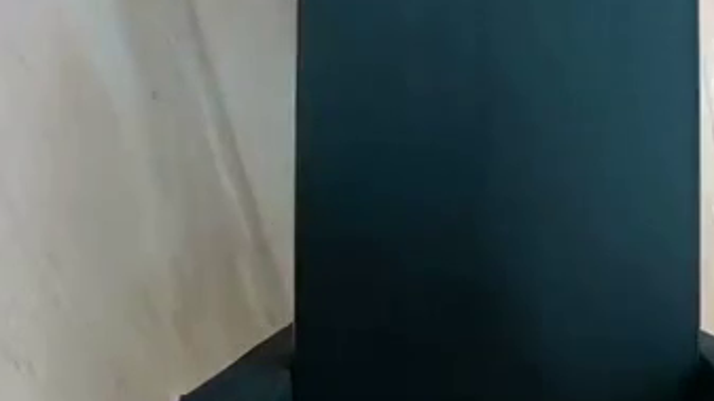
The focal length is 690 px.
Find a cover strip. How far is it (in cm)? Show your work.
Position in the image: (494, 170)
Edges: (297, 233), (698, 233)
Span in the image = 698 - 297 = 401 px
Real span ≈ 4.7 cm
Depth = focal length * real span / span in the image = 690 * 4.7 / 401 = 8.1 cm
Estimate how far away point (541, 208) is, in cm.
8.0
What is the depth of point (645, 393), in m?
0.081
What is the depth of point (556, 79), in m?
0.081
